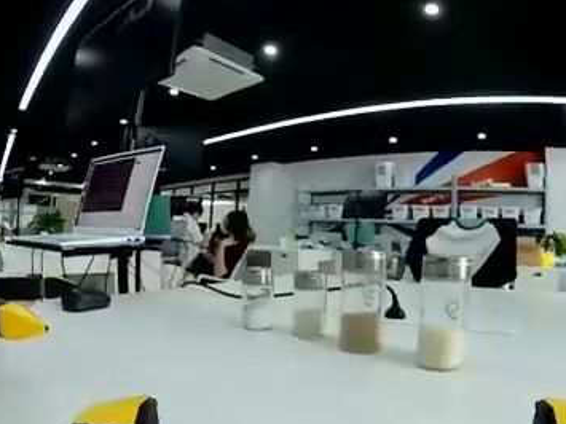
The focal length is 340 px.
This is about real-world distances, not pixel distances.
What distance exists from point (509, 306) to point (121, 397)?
2.420 feet

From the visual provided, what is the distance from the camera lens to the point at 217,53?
2.887 metres

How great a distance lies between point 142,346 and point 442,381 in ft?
1.093

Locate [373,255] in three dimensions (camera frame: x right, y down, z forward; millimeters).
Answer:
(102, 49, 368)

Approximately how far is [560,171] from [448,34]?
2.892 meters

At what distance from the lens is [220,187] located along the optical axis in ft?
19.718

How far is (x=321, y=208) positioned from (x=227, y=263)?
3357 mm

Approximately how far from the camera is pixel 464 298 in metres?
0.290

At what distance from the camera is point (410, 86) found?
388.7 centimetres

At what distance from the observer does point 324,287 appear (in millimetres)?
432

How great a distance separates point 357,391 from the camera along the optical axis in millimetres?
256

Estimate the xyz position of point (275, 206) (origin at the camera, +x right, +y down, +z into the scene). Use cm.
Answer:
(-14.3, -10.0, 594.2)

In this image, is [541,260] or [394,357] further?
[541,260]

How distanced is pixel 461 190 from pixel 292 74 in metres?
3.007

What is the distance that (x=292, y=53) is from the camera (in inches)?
139.72

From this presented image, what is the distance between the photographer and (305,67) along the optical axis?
384.6 centimetres

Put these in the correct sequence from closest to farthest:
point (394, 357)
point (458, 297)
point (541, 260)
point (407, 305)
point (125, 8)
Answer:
1. point (458, 297)
2. point (394, 357)
3. point (407, 305)
4. point (125, 8)
5. point (541, 260)

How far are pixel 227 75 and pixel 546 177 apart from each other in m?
4.513

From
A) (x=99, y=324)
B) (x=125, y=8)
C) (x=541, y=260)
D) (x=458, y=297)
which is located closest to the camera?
(x=458, y=297)

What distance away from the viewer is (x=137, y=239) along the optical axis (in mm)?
757

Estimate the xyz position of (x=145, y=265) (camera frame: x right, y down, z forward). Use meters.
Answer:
(-0.964, 0.339, 2.190)

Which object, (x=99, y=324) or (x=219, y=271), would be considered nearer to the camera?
(x=99, y=324)

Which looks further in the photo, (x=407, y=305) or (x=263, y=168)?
(x=263, y=168)
